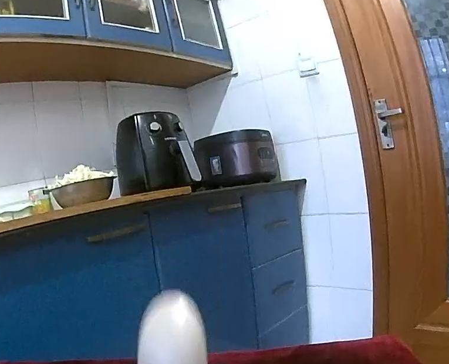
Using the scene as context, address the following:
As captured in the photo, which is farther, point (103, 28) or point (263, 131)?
point (263, 131)

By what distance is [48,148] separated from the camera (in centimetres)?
117.3

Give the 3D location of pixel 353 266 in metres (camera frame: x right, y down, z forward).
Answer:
(0.512, 0.304, 1.325)

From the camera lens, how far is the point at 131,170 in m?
1.152

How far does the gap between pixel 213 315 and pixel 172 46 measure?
96.4 cm

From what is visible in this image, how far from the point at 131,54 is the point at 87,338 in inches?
37.66

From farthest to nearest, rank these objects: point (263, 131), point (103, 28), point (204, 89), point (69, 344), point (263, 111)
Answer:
point (204, 89) → point (263, 111) → point (263, 131) → point (103, 28) → point (69, 344)

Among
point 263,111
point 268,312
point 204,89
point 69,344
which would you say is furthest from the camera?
point 204,89

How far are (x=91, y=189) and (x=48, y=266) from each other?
0.354 meters

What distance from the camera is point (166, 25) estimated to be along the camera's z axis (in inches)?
50.25

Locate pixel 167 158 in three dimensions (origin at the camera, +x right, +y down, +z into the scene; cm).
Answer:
(-17.9, -8.0, 115.0)

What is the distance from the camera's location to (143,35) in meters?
1.182

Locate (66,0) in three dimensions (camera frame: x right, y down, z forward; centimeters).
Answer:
(-44.9, -61.4, 96.7)

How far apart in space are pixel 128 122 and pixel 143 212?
0.446 meters

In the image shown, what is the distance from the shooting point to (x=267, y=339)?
1175mm

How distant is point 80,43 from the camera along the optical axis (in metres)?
0.999

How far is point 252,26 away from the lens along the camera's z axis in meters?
1.507

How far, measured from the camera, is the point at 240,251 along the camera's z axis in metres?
1.102

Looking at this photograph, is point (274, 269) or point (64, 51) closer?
point (64, 51)

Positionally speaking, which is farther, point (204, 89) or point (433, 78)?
point (204, 89)

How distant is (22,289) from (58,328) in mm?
114

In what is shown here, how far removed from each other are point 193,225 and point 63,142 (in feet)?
2.053

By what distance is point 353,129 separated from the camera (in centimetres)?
129.7
